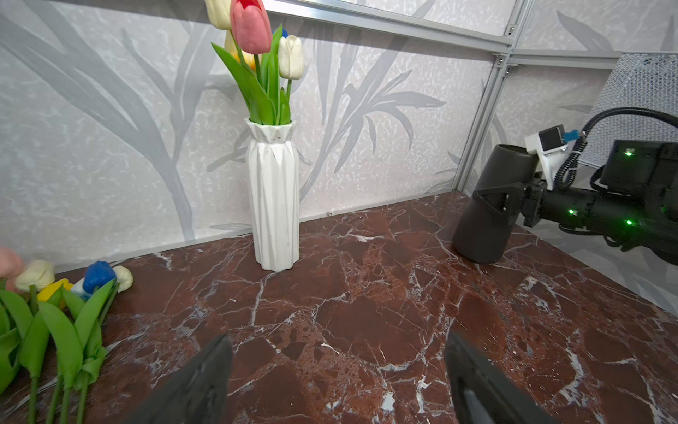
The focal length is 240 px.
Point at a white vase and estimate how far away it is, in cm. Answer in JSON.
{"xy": [272, 159], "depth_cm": 33.4}
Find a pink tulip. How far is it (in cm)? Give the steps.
Location: (250, 24)
Edge pixels: (231, 28), (269, 25)
Span in pixels = sqrt((269 - 231)^2 + (28 - 25)^2) = 38 px
True span: about 3.3 cm
Distance from the camera = focal length * true span / span in pixels = 240 * 3.3 / 38 = 20.8 cm
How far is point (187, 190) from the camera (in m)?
0.464
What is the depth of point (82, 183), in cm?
38.6
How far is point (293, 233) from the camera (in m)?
0.416
